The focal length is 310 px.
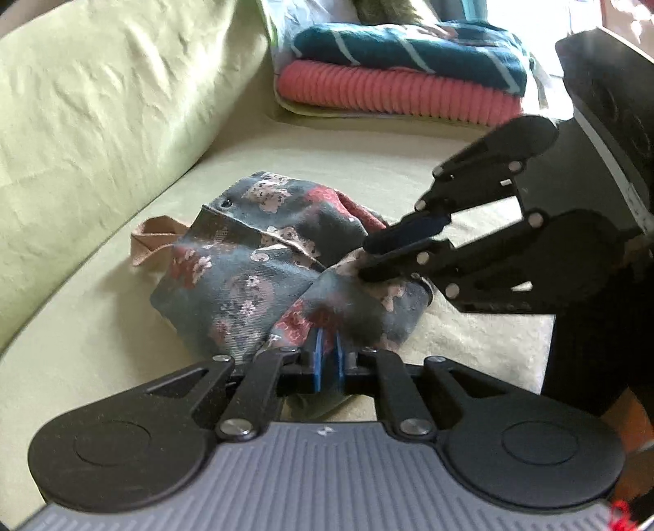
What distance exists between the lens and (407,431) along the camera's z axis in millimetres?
60

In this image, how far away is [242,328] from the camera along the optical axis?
0.18 metres

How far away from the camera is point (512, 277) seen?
0.412 ft

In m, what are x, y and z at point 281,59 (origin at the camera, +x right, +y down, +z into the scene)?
(-0.109, -0.470, 0.576)

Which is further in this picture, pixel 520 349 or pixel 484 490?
pixel 520 349

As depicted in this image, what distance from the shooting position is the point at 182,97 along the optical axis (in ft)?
1.44

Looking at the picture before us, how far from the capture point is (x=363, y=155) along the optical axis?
15.82 inches

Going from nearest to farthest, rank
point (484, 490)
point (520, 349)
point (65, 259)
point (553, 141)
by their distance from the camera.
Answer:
point (484, 490)
point (553, 141)
point (520, 349)
point (65, 259)

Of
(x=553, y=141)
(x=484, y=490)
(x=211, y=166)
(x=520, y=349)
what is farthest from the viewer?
(x=211, y=166)

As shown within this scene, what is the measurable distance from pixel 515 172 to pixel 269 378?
164 mm

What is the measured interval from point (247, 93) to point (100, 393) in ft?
1.97

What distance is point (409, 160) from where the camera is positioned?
0.37 m

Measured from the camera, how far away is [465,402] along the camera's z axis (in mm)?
68

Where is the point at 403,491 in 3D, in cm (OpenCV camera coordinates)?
(1.3, 4.0, 4.4)

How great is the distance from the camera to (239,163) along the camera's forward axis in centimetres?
47.0

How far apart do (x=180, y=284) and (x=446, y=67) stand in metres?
0.51

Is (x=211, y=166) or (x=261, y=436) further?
(x=211, y=166)

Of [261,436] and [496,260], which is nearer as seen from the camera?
[261,436]

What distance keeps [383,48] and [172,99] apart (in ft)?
1.29

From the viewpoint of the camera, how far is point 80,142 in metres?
0.32

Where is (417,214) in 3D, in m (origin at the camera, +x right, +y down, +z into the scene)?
(0.056, -0.033, 0.188)

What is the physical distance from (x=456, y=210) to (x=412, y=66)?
17.09 inches

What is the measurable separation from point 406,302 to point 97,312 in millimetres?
326
